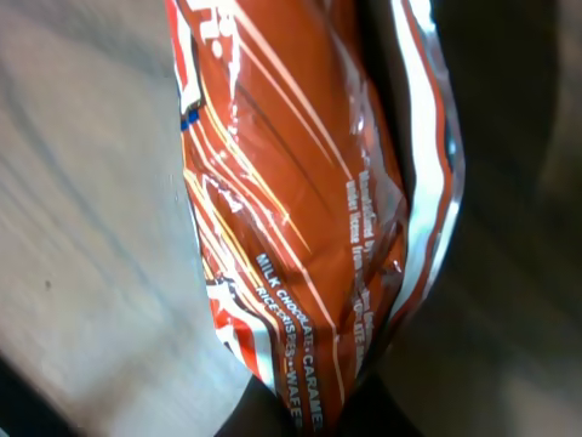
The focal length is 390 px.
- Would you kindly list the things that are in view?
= A shiny orange-red snack wrapper, dark gripper tips and a blurry light brown surface are in view.
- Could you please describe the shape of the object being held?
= It is long and narrow, tapering to a pinched end near the bottom of the photo.
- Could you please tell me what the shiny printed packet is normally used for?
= Packaging a snack
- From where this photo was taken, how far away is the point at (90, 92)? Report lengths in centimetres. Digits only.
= 11
